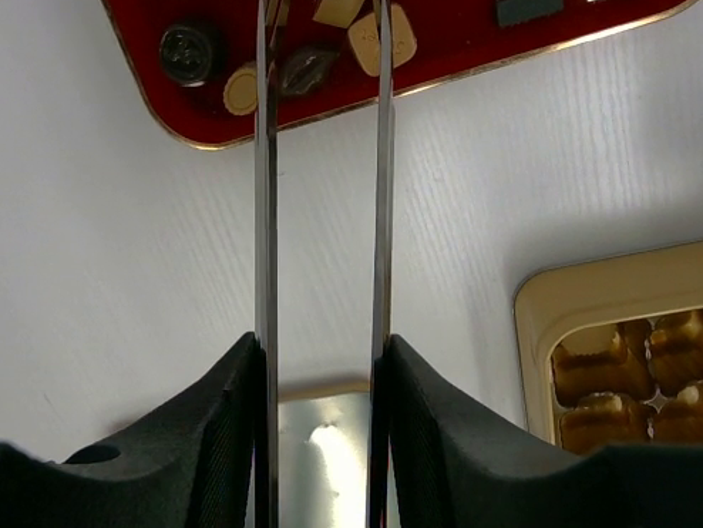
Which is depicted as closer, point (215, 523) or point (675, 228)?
point (215, 523)

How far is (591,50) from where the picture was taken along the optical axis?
0.797 feet

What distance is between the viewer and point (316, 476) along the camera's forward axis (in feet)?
1.126

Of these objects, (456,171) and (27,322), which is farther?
(27,322)

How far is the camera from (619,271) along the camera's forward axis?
0.265 meters

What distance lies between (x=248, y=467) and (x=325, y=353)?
204 mm

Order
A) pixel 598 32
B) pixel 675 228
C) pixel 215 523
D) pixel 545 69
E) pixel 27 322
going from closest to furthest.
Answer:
pixel 215 523
pixel 598 32
pixel 545 69
pixel 675 228
pixel 27 322

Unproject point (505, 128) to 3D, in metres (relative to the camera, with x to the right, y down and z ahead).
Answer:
(0.070, -0.061, 0.257)

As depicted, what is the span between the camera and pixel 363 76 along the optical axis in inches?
9.58

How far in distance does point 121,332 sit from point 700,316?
0.302 m

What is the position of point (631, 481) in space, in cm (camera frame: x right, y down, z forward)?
(1.7, 1.3, 3.3)

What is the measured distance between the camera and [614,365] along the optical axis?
26.9 cm

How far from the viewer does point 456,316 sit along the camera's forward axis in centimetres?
29.7

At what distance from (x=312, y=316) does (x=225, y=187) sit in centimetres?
8.2

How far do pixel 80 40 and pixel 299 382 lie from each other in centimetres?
20.4

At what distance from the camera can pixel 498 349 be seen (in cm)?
30.4

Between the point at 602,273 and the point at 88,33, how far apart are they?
10.26 inches

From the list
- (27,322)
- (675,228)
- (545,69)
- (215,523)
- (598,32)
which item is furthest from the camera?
(27,322)

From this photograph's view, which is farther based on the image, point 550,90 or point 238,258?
point 238,258

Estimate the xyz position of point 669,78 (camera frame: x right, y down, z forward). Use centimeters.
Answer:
(13.8, -8.0, 24.6)

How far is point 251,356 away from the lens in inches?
4.81

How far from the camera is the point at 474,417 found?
0.089m

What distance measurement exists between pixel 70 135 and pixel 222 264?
0.313ft
